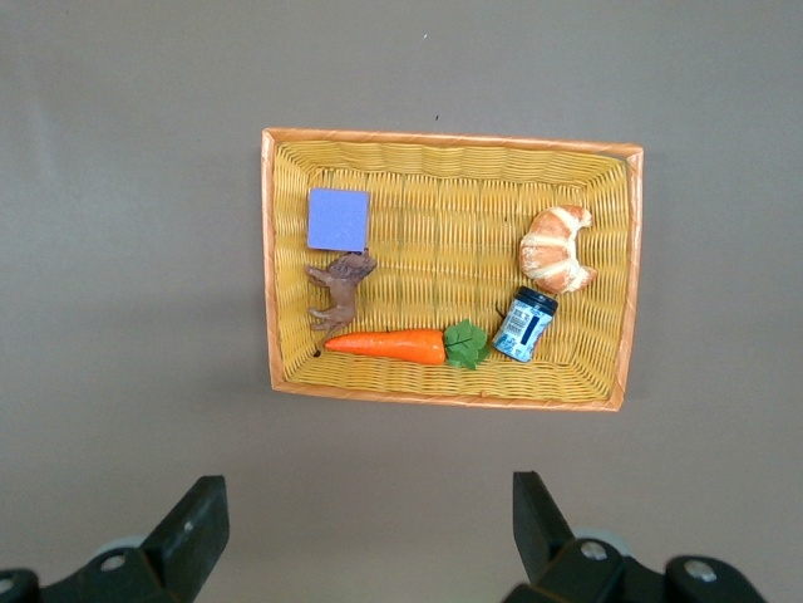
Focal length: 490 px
The side-to-side move that centers the gripper on the small dark-lidded blue jar is 15 centimeters right.
The yellow basket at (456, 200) lies roughly 44 centimeters from the fingertips.
The along-axis distance from the fingertips to the small dark-lidded blue jar works out to 37 centimeters.
Your fingertips get to the golden croissant if you move the hand 17 centimeters right, 7 centimeters up and 37 centimeters forward.
The sideways and vertical offset from the gripper's axis to the purple cube is 5 centimeters left and 11 centimeters up.
The approach-axis offset between the TCP and the purple cube is 35 centimeters.
